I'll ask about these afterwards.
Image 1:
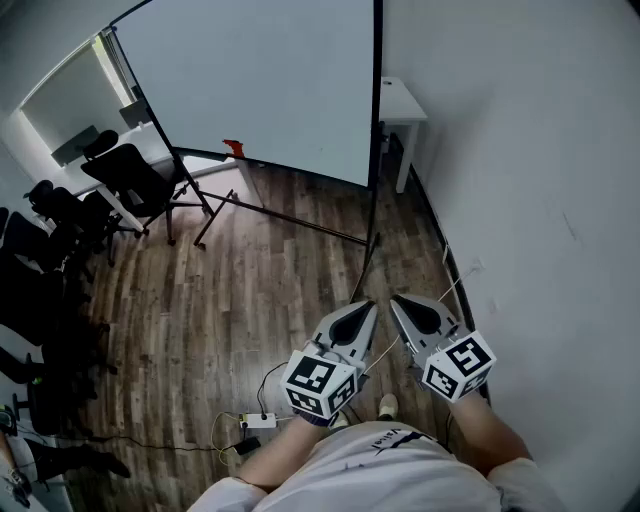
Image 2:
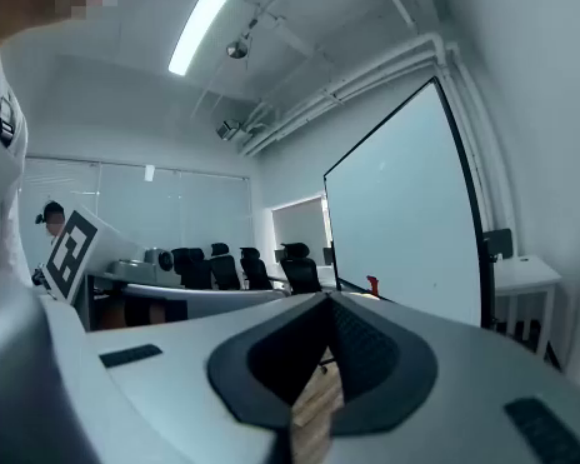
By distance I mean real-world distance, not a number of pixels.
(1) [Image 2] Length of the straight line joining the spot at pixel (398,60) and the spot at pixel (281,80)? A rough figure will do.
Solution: Approx. 1.9 m.
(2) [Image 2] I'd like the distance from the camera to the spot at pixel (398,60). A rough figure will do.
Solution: Approx. 1.2 m.
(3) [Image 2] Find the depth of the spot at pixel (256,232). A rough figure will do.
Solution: Approx. 3.5 m.
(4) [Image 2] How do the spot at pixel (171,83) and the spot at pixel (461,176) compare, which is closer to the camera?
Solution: The spot at pixel (461,176).
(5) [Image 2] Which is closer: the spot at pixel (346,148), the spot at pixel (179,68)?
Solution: The spot at pixel (179,68).
